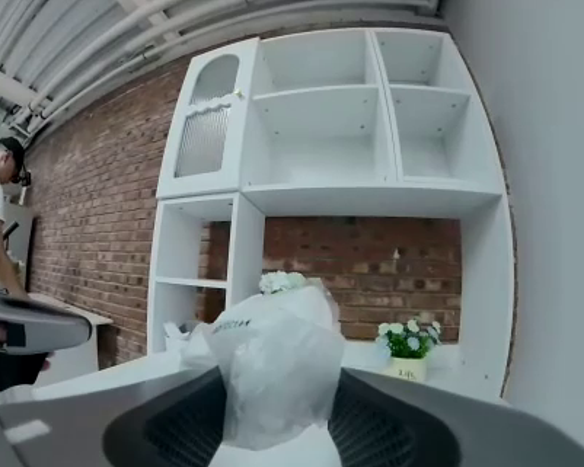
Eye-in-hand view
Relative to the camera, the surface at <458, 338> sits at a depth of 652 millimetres.
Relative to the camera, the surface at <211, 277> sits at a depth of 879 millimetres.
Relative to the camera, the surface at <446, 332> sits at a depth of 667 millimetres.
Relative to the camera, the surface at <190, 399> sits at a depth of 55 millimetres.
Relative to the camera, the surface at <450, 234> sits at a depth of 736 millimetres.
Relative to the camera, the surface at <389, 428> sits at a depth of 45 millimetres.
